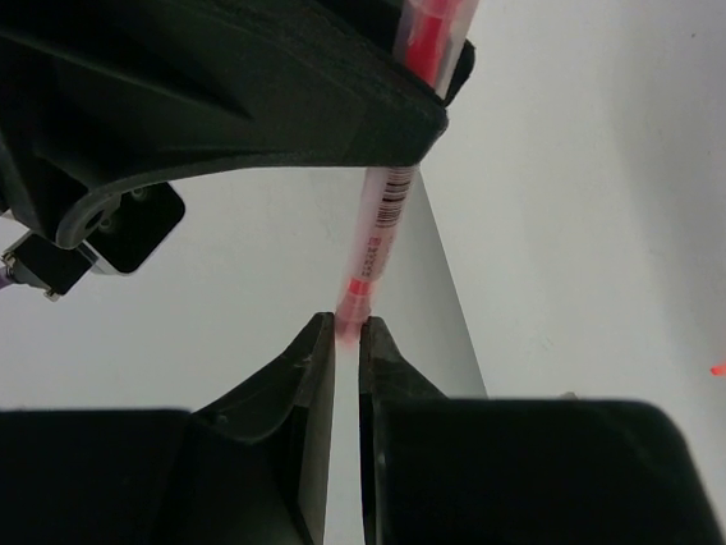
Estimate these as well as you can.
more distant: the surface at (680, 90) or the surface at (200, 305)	the surface at (200, 305)
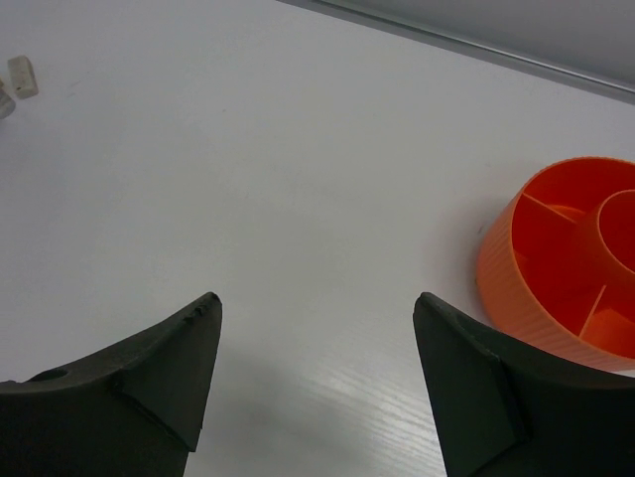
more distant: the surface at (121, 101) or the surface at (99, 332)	the surface at (121, 101)
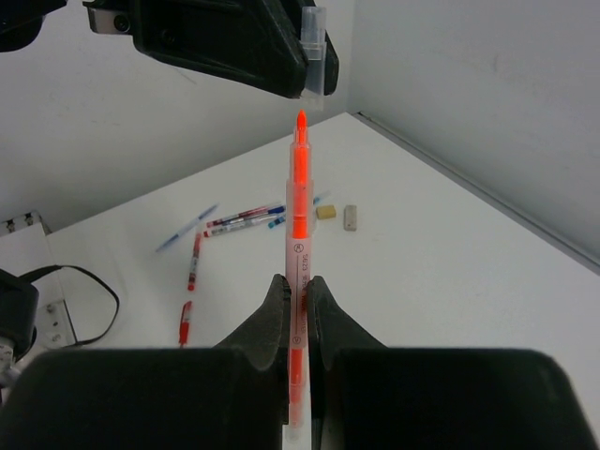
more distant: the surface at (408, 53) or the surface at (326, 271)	the surface at (408, 53)
